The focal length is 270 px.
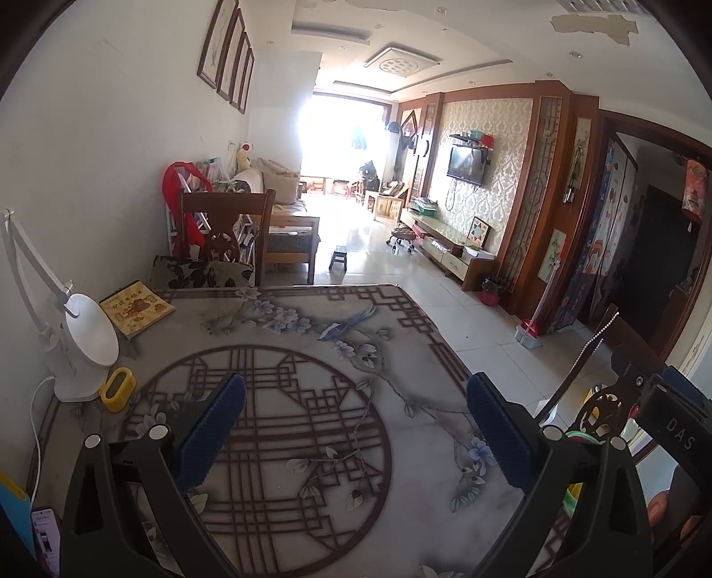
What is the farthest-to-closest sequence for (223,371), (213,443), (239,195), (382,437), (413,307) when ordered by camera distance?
(239,195)
(413,307)
(223,371)
(382,437)
(213,443)

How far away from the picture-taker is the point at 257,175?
2789mm

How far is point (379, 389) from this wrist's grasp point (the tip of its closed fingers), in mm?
368

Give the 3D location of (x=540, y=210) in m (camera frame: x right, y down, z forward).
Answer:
(1.663, -0.812, 1.970)

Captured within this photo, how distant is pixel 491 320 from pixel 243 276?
85.00 inches

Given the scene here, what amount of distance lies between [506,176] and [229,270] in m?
2.847

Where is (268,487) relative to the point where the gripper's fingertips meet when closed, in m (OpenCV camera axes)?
(-0.116, 0.212, 0.155)

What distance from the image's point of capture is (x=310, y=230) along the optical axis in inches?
89.19

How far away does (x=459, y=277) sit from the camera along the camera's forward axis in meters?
2.766

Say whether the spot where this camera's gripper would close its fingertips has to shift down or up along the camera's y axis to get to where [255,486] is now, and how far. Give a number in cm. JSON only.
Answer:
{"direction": "down", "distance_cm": 21.1}

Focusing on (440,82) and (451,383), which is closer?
(451,383)

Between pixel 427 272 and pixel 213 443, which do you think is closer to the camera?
pixel 213 443

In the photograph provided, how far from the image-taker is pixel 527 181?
6.793 feet

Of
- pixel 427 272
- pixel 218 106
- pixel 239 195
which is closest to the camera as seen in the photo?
pixel 239 195

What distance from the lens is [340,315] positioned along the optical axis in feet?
2.172

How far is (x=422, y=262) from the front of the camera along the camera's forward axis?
10.722ft

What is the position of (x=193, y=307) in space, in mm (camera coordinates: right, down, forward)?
(-399, 18, 589)

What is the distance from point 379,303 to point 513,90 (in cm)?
312.9

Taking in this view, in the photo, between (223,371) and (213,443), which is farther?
(223,371)

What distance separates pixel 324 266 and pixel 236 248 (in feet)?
5.707

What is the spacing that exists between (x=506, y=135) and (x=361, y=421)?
125.90 inches

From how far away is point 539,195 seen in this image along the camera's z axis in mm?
1978

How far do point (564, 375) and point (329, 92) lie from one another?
554.8 cm

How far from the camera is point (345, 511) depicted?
274 millimetres

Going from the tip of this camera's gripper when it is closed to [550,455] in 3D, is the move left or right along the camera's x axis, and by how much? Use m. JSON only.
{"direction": "right", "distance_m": 0.056}

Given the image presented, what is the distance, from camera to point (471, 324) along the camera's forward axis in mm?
2166

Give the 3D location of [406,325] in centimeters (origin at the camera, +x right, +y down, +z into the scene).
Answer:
(12.4, 6.3, 66.5)
